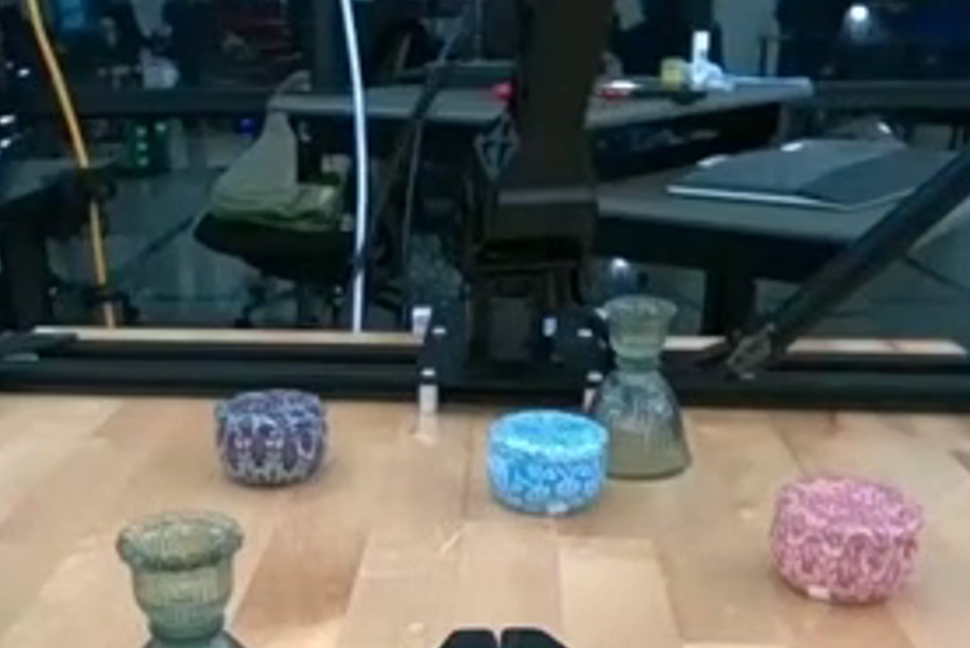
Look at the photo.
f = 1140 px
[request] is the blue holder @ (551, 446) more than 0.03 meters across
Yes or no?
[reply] yes
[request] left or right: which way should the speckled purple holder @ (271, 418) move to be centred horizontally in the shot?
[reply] right
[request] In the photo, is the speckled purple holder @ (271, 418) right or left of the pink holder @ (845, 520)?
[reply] left
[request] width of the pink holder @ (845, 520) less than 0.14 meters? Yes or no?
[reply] yes
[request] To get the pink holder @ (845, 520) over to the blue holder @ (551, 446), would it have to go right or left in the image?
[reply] left
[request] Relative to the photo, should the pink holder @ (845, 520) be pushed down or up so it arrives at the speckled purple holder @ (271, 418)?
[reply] up
